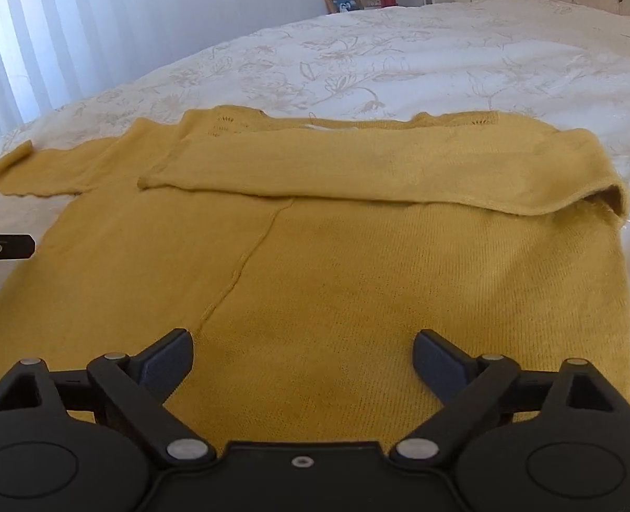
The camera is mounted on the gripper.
point (478, 223) depth (from camera) - 0.198 m
the white bed cover at (534, 58) or point (413, 361) farther away - The white bed cover at (534, 58)
the mustard knit sweater at (352, 268) camera distance - 0.188 m
point (388, 183) rearward offset from point (473, 251) - 0.065 m
distance between point (413, 361) and the mustard knit sweater at (352, 268) - 0.066 m
point (142, 323) depth value - 0.180 m
line length point (142, 323) to the white bed cover at (534, 58) - 0.540 m
measured depth of point (474, 263) - 0.175 m
